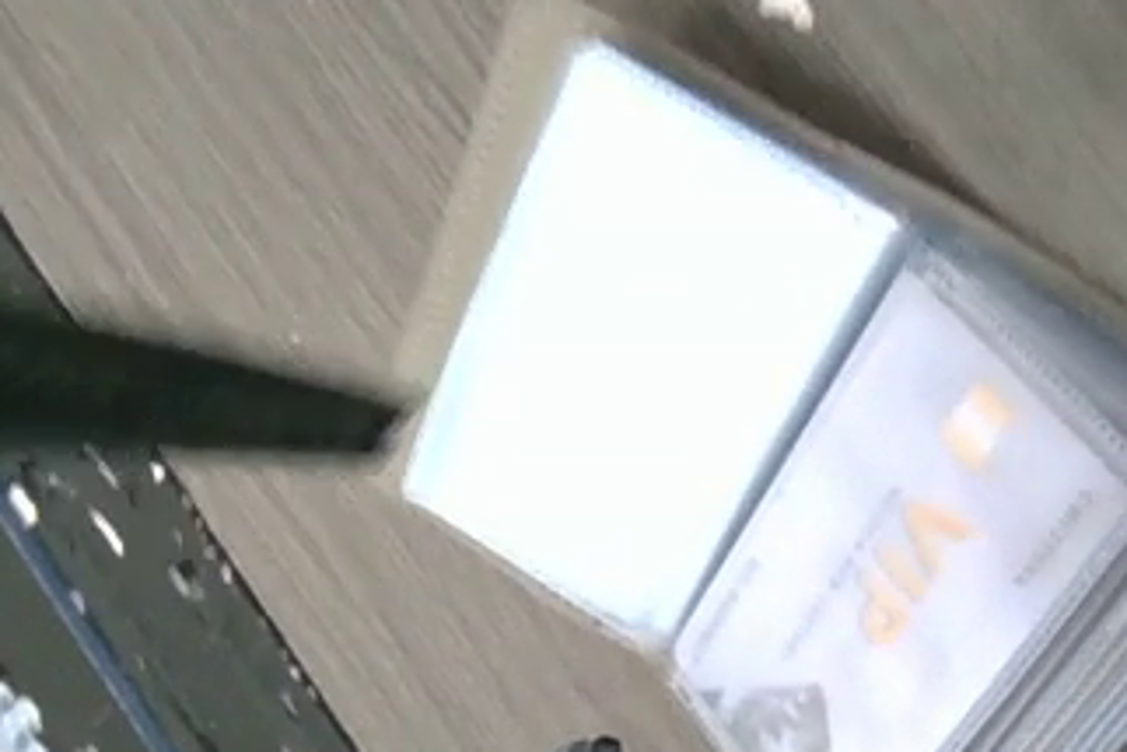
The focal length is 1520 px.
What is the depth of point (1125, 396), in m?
0.22
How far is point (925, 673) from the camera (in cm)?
24.5
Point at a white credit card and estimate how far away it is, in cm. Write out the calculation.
Position in the image: (957, 501)
Opposite edges: (778, 475), (1020, 672)
Size in pixels = √((1020 − 778)² + (672 − 475)²) = 312 px
True size ≈ 5.0 cm
Depth = focal length × true size / size in pixels = 1520 × 5.0 / 312 = 24.4 cm
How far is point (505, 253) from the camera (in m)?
0.26
